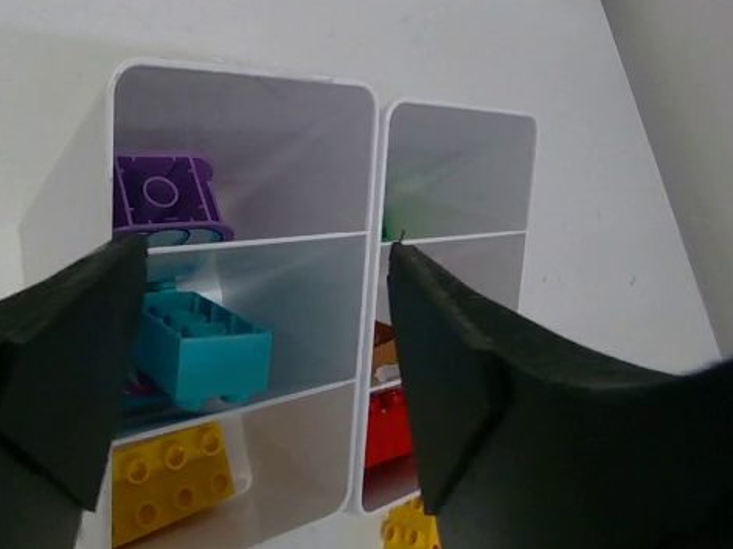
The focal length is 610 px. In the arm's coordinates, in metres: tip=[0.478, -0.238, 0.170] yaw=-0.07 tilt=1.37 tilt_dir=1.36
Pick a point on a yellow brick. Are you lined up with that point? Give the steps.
Yellow brick: at (171, 478)
Where the gripper would land, going straight down: (151, 312)
Error right in the picture: about 0.038 m
Error up in the picture: about -0.049 m
Picture right, in the arm's axes = (cos(yaw), sin(yaw)) = (cos(-0.07), sin(-0.07)) = (0.998, -0.070)
Picture up, in the arm's axes = (-sin(yaw), cos(yaw)) = (0.070, 0.998)
Move = error right * picture right + error up * picture up = 0.038 * (0.998, -0.070) + (-0.049) * (0.070, 0.998) = (0.034, -0.052) m
New position = tip + move = (0.478, -0.238) + (0.034, -0.052) = (0.512, -0.290) m
Length of the move = sqrt(0.034^2 + (-0.052)^2) = 0.062 m
Lined up (within 0.02 m)? 0.062 >= 0.02, so no
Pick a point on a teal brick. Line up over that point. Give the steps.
Teal brick: at (202, 348)
Where the gripper would land, going straight down: (151, 312)
Error right in the picture: about 0.010 m
Error up in the picture: about -0.013 m
Picture right, in the arm's axes = (cos(yaw), sin(yaw)) = (cos(-0.07), sin(-0.07)) = (0.998, -0.070)
Picture up, in the arm's axes = (-sin(yaw), cos(yaw)) = (0.070, 0.998)
Move = error right * picture right + error up * picture up = 0.010 * (0.998, -0.070) + (-0.013) * (0.070, 0.998) = (0.009, -0.014) m
New position = tip + move = (0.478, -0.238) + (0.009, -0.014) = (0.487, -0.252) m
Length of the move = sqrt(0.009^2 + (-0.014)^2) = 0.017 m
Lined up before the move (within 0.02 m)? 0.017 < 0.02, so yes
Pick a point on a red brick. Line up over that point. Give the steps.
Red brick: at (387, 431)
Where the gripper would land, going straight down: (151, 312)
Error right in the picture: about 0.120 m
Error up in the picture: about -0.031 m
Picture right, in the arm's axes = (cos(yaw), sin(yaw)) = (cos(-0.07), sin(-0.07)) = (0.998, -0.070)
Picture up, in the arm's axes = (-sin(yaw), cos(yaw)) = (0.070, 0.998)
Move = error right * picture right + error up * picture up = 0.120 * (0.998, -0.070) + (-0.031) * (0.070, 0.998) = (0.118, -0.039) m
New position = tip + move = (0.478, -0.238) + (0.118, -0.039) = (0.596, -0.277) m
Length of the move = sqrt(0.118^2 + (-0.039)^2) = 0.124 m
Lined up before the move (within 0.02 m)? 0.124 >= 0.02, so no
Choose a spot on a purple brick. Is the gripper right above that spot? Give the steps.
Purple brick: at (160, 194)
Where the gripper would land, going straight down: (151, 312)
Error right in the picture: about 0.002 m
Error up in the picture: about 0.046 m
Picture right, in the arm's axes = (cos(yaw), sin(yaw)) = (cos(-0.07), sin(-0.07)) = (0.998, -0.070)
Picture up, in the arm's axes = (-sin(yaw), cos(yaw)) = (0.070, 0.998)
Move = error right * picture right + error up * picture up = 0.002 * (0.998, -0.070) + 0.046 * (0.070, 0.998) = (0.005, 0.046) m
New position = tip + move = (0.478, -0.238) + (0.005, 0.046) = (0.483, -0.192) m
Length of the move = sqrt(0.005^2 + 0.046^2) = 0.046 m
Lined up (within 0.02 m)? 0.046 >= 0.02, so no
